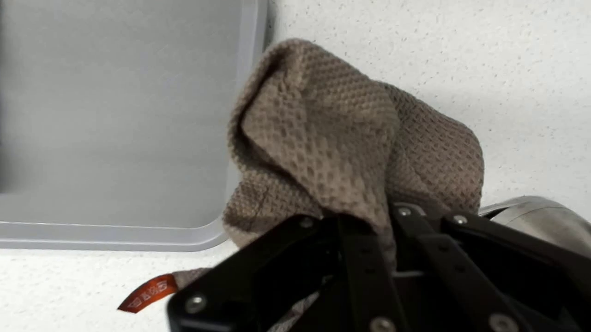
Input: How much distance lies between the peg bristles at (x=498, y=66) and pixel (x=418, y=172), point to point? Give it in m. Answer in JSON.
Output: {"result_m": null}
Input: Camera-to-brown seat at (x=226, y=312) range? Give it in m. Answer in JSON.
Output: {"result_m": null}
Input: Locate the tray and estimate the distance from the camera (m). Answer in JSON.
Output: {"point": [119, 115], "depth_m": 0.309}
